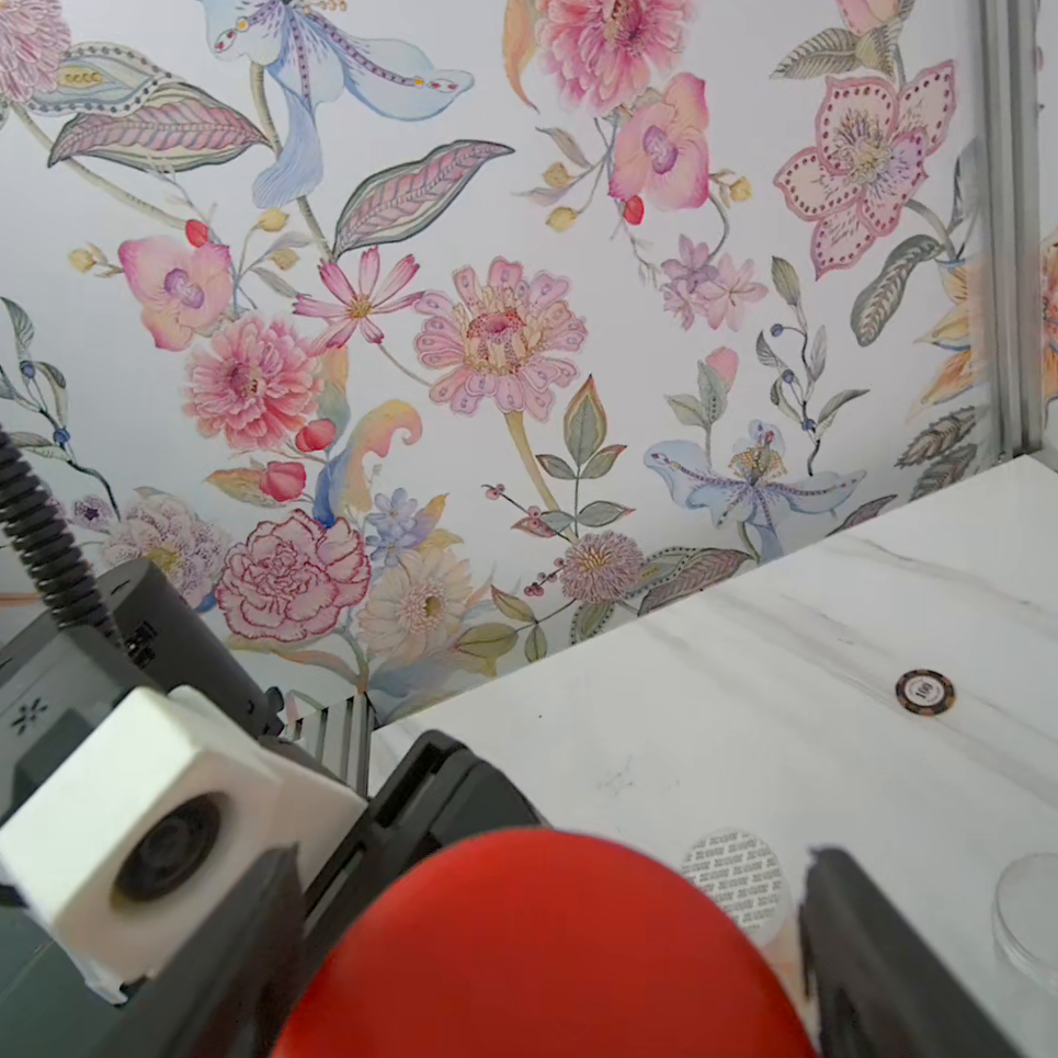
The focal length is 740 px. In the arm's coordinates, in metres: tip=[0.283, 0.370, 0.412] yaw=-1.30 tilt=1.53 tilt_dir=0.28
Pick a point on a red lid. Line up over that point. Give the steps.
Red lid: at (549, 1021)
Where the gripper would land: (556, 907)
Gap right in the picture ≈ 0.000 m
Gap up in the picture ≈ -0.014 m
Picture right, in the arm's axes = (cos(yaw), sin(yaw)) = (cos(-1.30), sin(-1.30)) = (0.267, -0.964)
Picture up, in the arm's axes = (-sin(yaw), cos(yaw)) = (0.964, 0.267)
Move = gap right × picture right + gap up × picture up = 0.000 × (0.267, -0.964) + (-0.014) × (0.964, 0.267) = (-0.013, -0.004) m
Target = tip + move = (0.283, 0.370) + (-0.013, -0.004) = (0.270, 0.366) m
Distance to move = √((-0.013)² + (-0.004)²) = 0.014 m
Lined up before the move (within 0.02 m)? 0.014 < 0.02, so yes
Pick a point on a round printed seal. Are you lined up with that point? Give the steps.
Round printed seal: at (736, 869)
Where the gripper would land: (556, 907)
Gap right in the picture ≈ 0.009 m
Gap up in the picture ≈ 0.189 m
Picture right, in the arm's axes = (cos(yaw), sin(yaw)) = (cos(-1.30), sin(-1.30)) = (0.267, -0.964)
Picture up, in the arm's axes = (-sin(yaw), cos(yaw)) = (0.964, 0.267)
Move = gap right × picture right + gap up × picture up = 0.009 × (0.267, -0.964) + 0.189 × (0.964, 0.267) = (0.185, 0.042) m
Target = tip + move = (0.283, 0.370) + (0.185, 0.042) = (0.468, 0.412) m
Distance to move = √(0.185² + 0.042²) = 0.190 m
Lined up (within 0.02 m)? 0.190 ≥ 0.02, so no
